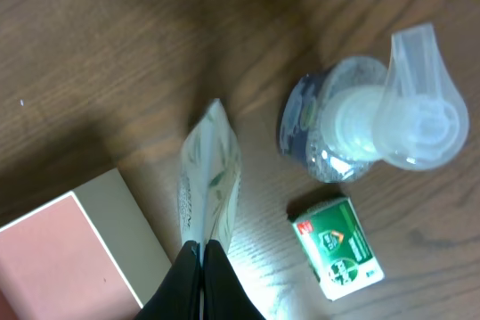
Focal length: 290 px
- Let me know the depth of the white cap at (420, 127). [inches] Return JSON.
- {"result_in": 4.5}
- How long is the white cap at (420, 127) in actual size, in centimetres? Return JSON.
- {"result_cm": 4.8}
